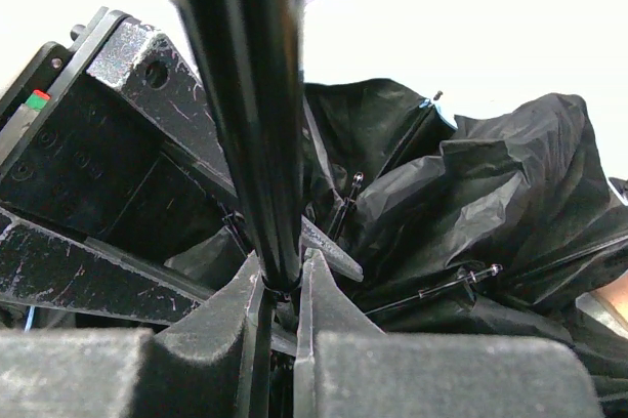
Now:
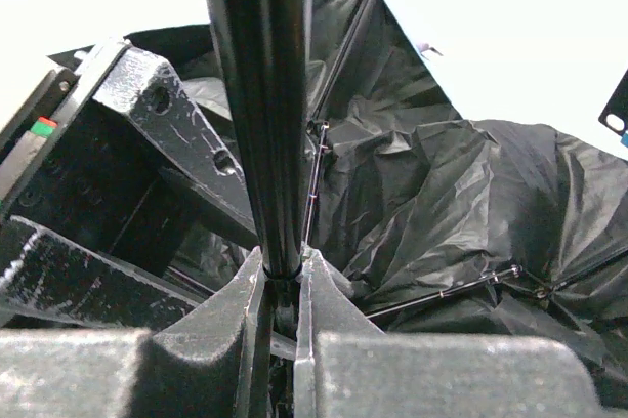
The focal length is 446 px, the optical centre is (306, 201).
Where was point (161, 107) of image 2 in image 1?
moved
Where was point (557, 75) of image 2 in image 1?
out of view
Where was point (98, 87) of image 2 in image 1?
moved
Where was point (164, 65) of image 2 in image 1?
moved
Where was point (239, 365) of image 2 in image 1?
on the gripper
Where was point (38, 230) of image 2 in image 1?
moved
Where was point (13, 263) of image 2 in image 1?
moved
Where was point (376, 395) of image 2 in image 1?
on the gripper
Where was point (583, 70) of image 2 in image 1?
out of view
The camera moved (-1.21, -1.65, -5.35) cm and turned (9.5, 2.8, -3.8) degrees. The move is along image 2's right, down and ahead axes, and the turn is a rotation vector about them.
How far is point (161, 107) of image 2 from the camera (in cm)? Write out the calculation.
Same point in image 1: it moved, so can't triangulate
Estimated depth ≈ 13.0 cm
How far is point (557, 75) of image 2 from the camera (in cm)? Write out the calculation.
Same point in image 1: out of view, so can't triangulate
Estimated depth ≈ 62.8 cm
